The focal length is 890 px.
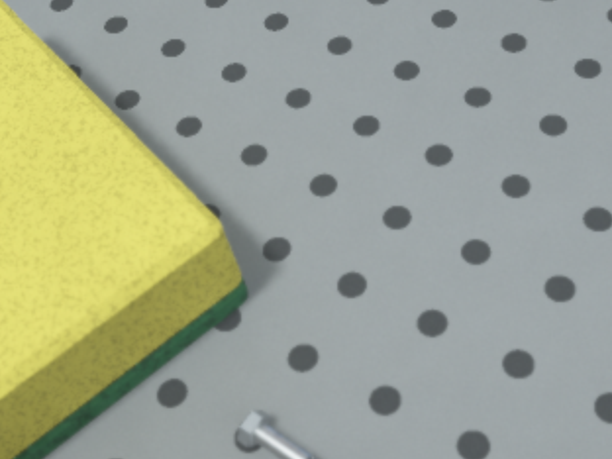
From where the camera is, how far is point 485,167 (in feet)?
0.633

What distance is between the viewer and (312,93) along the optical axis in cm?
21.2

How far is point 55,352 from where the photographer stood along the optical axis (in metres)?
0.153

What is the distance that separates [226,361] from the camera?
17.6cm

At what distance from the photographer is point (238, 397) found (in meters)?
0.172

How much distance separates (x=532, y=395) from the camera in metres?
0.163
